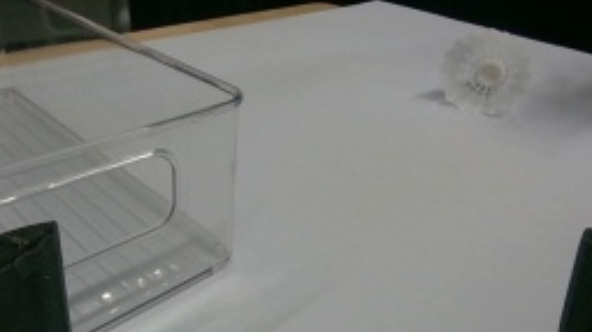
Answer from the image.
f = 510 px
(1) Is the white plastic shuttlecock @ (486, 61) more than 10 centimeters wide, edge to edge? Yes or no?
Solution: No
